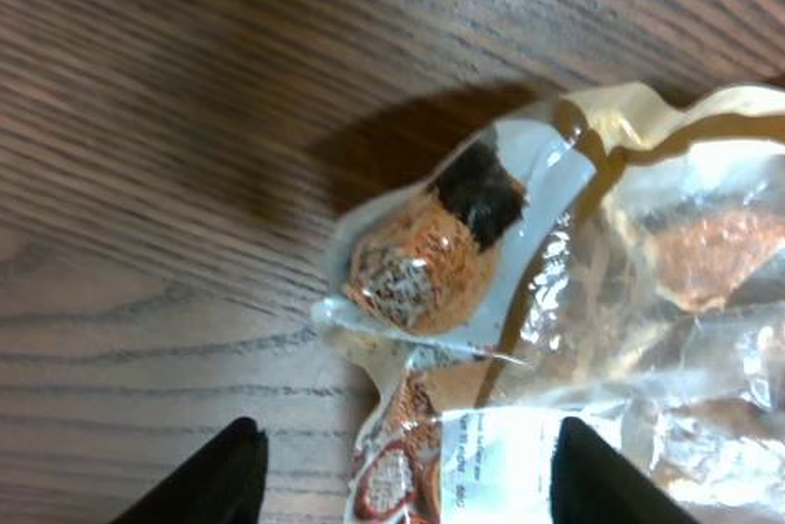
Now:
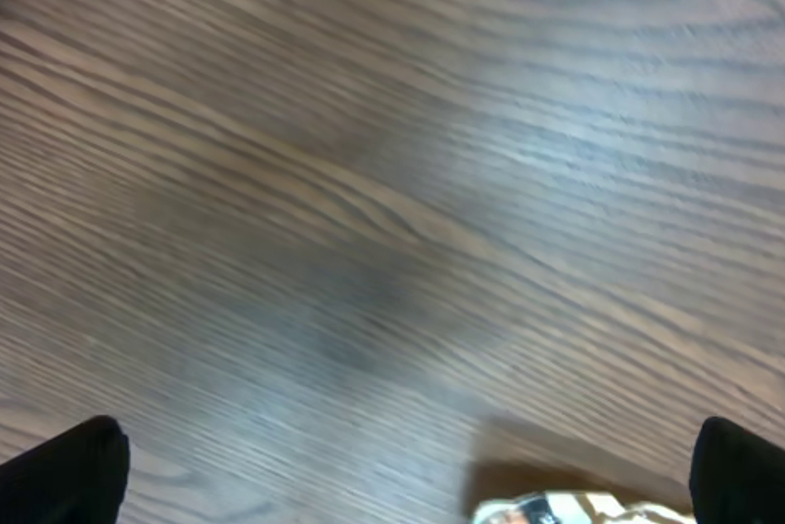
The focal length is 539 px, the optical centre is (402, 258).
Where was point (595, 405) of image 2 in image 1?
out of view
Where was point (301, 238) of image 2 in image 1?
out of view
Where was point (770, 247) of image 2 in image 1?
out of view
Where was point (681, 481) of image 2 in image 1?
on the gripper
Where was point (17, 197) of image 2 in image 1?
out of view
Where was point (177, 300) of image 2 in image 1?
out of view
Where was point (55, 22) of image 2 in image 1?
out of view
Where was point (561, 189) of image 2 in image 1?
out of view
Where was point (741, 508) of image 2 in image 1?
on the gripper
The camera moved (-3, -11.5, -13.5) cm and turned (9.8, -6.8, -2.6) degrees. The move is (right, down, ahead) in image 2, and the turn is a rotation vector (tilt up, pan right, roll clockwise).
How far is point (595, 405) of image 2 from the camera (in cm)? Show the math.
In image 1: out of view, so can't triangulate
Depth: about 24.1 cm
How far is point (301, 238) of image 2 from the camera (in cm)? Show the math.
In image 1: out of view, so can't triangulate
Depth: about 22.8 cm
